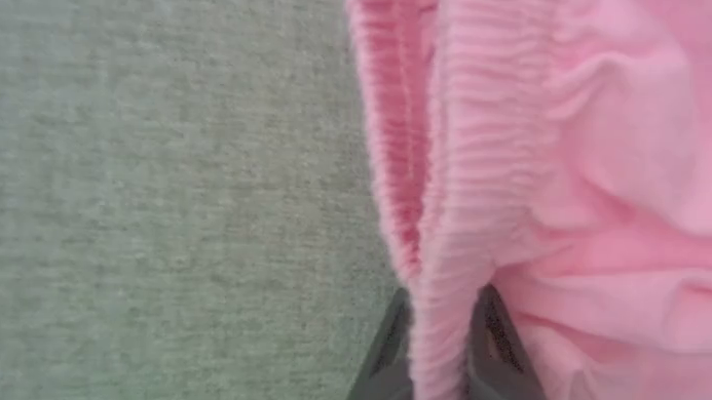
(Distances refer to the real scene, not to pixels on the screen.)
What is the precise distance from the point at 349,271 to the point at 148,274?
3.4cm

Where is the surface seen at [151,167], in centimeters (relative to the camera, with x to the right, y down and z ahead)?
(-3.6, -0.6, 9.9)

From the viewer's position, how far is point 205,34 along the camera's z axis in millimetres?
106

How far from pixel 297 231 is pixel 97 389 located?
0.04 meters

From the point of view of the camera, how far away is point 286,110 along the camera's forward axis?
10.4cm

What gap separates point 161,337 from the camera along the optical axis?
9.3 cm

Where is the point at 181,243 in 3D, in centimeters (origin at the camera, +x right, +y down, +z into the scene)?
(-3.0, 0.8, 9.6)

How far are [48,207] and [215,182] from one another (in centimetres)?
2.6

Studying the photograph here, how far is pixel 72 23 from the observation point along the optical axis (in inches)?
4.11

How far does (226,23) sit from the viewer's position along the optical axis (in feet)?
0.35

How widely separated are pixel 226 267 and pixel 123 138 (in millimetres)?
29

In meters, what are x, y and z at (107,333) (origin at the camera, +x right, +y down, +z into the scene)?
(-0.041, 0.023, 0.093)

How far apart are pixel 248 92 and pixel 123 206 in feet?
0.10

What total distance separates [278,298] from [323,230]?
15mm

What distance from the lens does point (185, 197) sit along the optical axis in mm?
98

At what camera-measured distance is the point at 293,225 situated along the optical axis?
9.9 cm

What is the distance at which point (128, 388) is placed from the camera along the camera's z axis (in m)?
0.09

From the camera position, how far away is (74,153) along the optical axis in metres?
0.10
